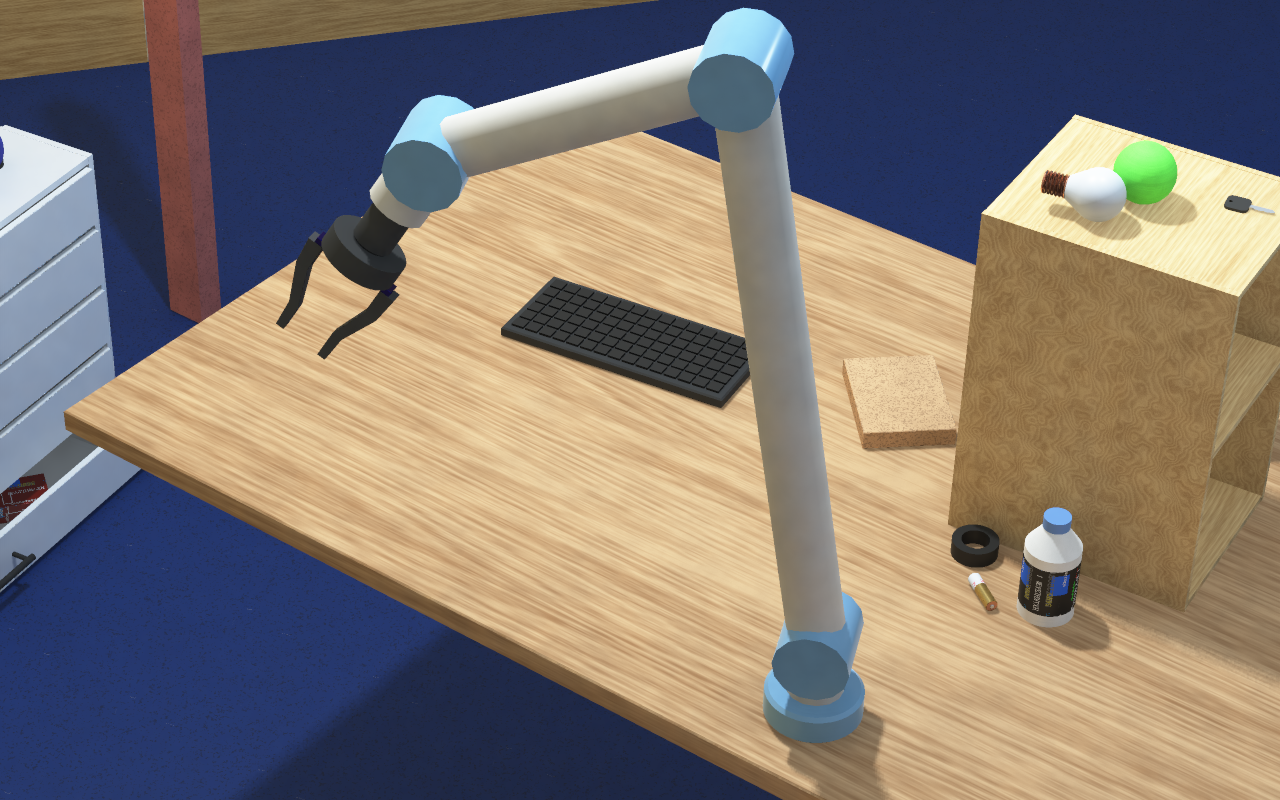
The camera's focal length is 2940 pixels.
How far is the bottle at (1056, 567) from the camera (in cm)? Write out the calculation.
Actual span ≈ 6.0 cm
Opposite edges: (1022, 563), (1079, 571)
Span in pixels = sqrt((1079 - 1022)^2 + (571 - 563)^2) = 58 px
Distance = focal length * actual span / span in pixels = 2940 * 6.0 / 58 = 304.1 cm
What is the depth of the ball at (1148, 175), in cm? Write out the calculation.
Actual span ≈ 6.5 cm
Opposite edges: (1134, 143), (1160, 200)
Span in pixels = sqrt((1160 - 1134)^2 + (200 - 143)^2) = 63 px
Distance = focal length * actual span / span in pixels = 2940 * 6.5 / 63 = 303.3 cm
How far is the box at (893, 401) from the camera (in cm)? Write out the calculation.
Actual span ≈ 11.4 cm
Opposite edges: (850, 403), (946, 399)
Span in pixels = sqrt((946 - 850)^2 + (403 - 399)^2) = 96 px
Distance = focal length * actual span / span in pixels = 2940 * 11.4 / 96 = 349.1 cm
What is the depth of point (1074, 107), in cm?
579.7
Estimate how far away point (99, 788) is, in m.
4.20
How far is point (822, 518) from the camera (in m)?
2.89
